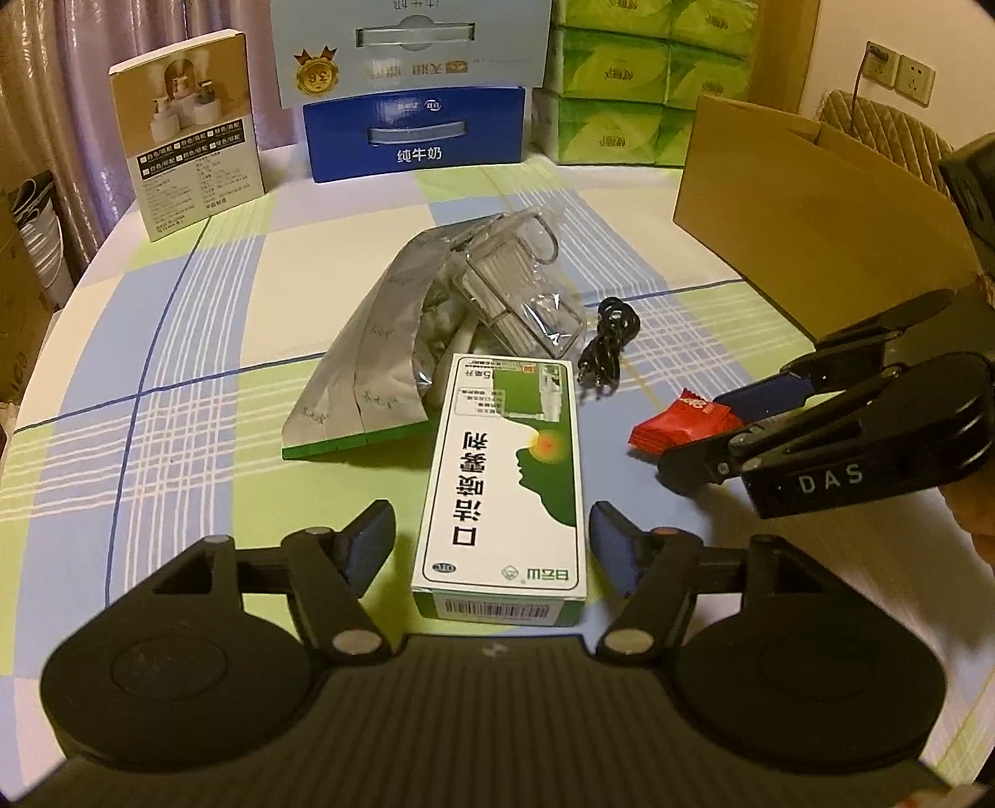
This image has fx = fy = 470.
What's the actual width across the green-and-white medicine carton at x=507, y=472?
a: 110 millimeters b: 55 millimeters
b: 55 millimeters
